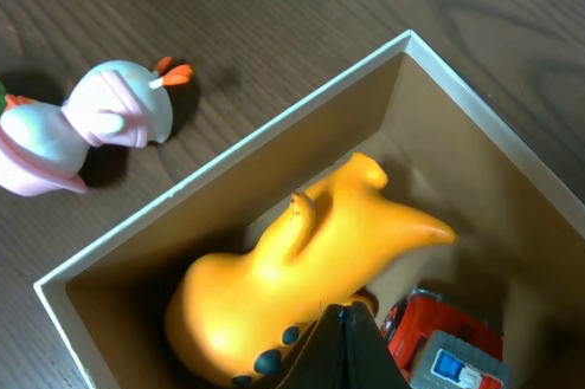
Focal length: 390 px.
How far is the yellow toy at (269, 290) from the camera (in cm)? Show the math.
True size ≈ 12.3 cm
Edge pixels: (179, 357), (391, 202)
Size in the image = √((391 - 179)² + (357 - 202)²) = 263 px
Depth = focal length × true size / size in the image = 390 × 12.3 / 263 = 18.2 cm
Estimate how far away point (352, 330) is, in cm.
8.0
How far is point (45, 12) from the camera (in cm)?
29.0
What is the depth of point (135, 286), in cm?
19.4
